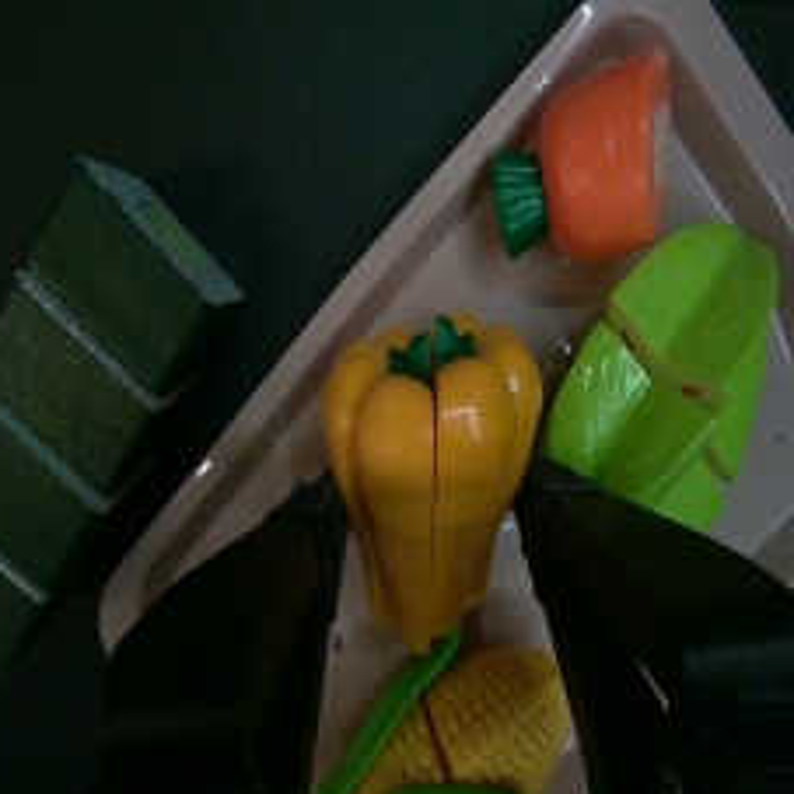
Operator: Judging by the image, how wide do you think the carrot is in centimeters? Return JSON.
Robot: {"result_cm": 2.7}
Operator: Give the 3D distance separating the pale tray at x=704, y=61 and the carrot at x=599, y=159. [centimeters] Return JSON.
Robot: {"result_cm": 4.6}
